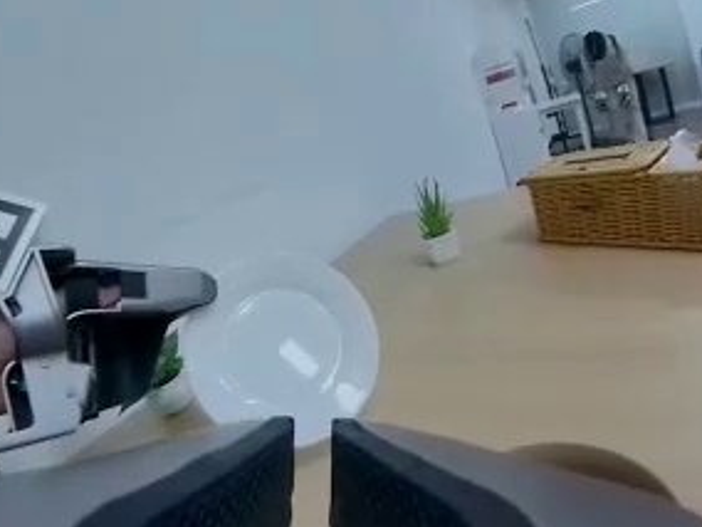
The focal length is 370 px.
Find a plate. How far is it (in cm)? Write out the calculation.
Location: (287, 340)
Endpoints: (189, 319), (377, 372)
Size in the image = √((377 − 189)² + (372 − 319)²) = 195 px
Actual size ≈ 15.0 cm
Depth = focal length × actual size ÷ size in the image = 370 × 15.0 ÷ 195 = 28.5 cm
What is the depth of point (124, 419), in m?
0.452
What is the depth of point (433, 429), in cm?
26.1
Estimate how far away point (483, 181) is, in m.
1.962
